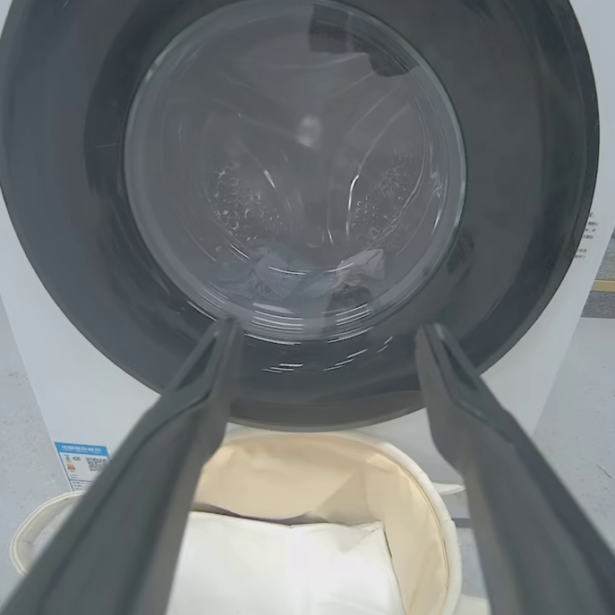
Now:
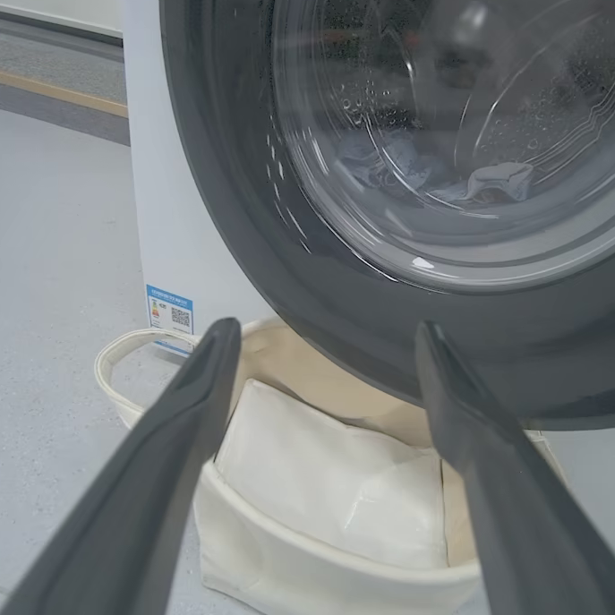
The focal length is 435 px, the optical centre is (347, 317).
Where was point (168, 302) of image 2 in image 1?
[81, 453]
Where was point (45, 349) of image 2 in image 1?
out of view
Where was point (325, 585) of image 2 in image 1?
out of view
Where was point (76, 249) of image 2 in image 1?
out of view
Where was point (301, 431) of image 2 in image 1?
[244, 548]
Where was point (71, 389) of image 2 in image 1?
out of view
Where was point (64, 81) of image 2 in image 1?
out of view
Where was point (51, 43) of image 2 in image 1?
out of view
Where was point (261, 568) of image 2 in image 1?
out of view
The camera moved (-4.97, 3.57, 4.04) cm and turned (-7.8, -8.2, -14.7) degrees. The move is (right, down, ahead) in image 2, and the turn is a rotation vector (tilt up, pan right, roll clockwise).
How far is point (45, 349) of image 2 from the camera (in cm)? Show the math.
In image 1: out of view, so can't triangulate
Depth: about 66.0 cm
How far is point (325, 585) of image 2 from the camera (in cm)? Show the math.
In image 1: out of view, so can't triangulate
Depth: about 37.1 cm
